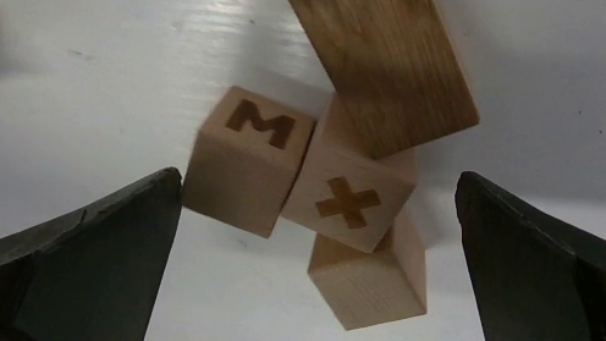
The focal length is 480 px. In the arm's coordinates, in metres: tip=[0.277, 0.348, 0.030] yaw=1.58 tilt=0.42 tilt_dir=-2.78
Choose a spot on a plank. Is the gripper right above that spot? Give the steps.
Plank: pixel (372, 18)
Where the gripper would land: (317, 183)
Error right in the picture ~ 0.017 m
Error up in the picture ~ 0.056 m
Picture right, in the arm's axes = (cos(yaw), sin(yaw)) = (cos(1.58), sin(1.58)) = (-0.009, 1.000)
Picture up, in the arm's axes = (-sin(yaw), cos(yaw)) = (-1.000, -0.009)
Move = error right * picture right + error up * picture up = 0.017 * (-0.009, 1.000) + 0.056 * (-1.000, -0.009) = (-0.056, 0.016) m
Goal = tip + move = (0.277, 0.348) + (-0.056, 0.016) = (0.221, 0.364) m
Distance to move = sqrt((-0.056)**2 + 0.016**2) = 0.058 m
Lined up (within 0.02 m)? 0.058 >= 0.02, so no
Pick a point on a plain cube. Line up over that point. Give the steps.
Plain cube: pixel (368, 274)
Where the gripper would land: (317, 183)
Error right in the picture ~ 0.017 m
Error up in the picture ~ -0.024 m
Picture right, in the arm's axes = (cos(yaw), sin(yaw)) = (cos(1.58), sin(1.58)) = (-0.009, 1.000)
Picture up, in the arm's axes = (-sin(yaw), cos(yaw)) = (-1.000, -0.009)
Move = error right * picture right + error up * picture up = 0.017 * (-0.009, 1.000) + (-0.024) * (-1.000, -0.009) = (0.024, 0.017) m
Goal = tip + move = (0.277, 0.348) + (0.024, 0.017) = (0.301, 0.365) m
Distance to move = sqrt(0.024**2 + 0.017**2) = 0.029 m
Lined up already (within 0.02 m)? 0.029 >= 0.02, so no
